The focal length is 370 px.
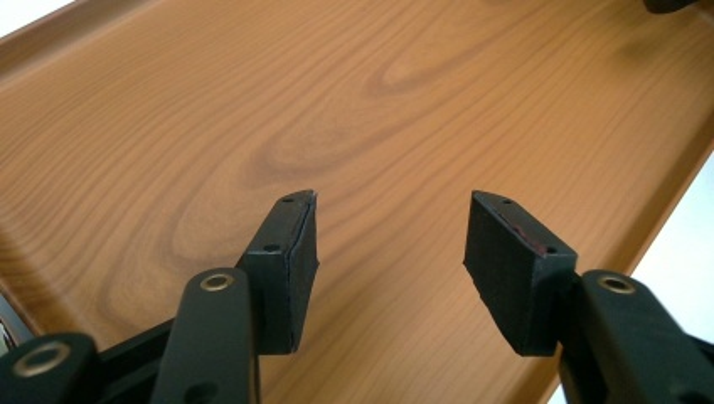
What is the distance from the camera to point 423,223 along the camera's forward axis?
0.167 m

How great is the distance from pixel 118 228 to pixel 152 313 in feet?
0.127

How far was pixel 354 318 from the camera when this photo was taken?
0.490ft

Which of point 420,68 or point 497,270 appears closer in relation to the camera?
point 497,270

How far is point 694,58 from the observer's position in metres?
0.225

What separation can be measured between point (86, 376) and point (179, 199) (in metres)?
0.112

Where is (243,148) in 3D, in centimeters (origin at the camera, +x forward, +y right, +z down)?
(16.7, -5.2, -2.4)

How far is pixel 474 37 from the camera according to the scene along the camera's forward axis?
206 millimetres

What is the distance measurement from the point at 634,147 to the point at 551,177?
5.7 cm

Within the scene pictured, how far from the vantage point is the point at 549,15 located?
220mm

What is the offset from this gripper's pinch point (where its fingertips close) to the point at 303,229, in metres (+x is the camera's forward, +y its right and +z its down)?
(-0.026, -0.022, -0.001)

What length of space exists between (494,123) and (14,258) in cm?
21.8

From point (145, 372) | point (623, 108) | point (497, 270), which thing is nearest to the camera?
point (145, 372)

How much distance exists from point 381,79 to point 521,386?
0.507 ft

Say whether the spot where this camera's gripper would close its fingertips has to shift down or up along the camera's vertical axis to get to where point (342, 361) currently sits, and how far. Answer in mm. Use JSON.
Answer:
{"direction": "down", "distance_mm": 55}

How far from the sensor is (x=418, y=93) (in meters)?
0.189

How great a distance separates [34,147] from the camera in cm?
15.6

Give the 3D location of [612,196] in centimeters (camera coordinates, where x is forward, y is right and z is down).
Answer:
(18.5, 13.0, -0.3)

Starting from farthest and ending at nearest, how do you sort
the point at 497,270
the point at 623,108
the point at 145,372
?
the point at 623,108 > the point at 497,270 > the point at 145,372

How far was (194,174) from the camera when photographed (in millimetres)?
161

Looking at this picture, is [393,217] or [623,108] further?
[623,108]

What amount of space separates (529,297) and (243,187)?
12.5 centimetres

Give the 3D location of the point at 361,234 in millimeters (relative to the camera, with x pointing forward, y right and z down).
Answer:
(161, 2, 14)

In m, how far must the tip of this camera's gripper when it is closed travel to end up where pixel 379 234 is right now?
0.049

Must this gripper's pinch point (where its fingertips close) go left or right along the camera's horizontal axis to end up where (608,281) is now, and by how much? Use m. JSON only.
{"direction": "right", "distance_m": 0.039}

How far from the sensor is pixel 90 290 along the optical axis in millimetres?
140
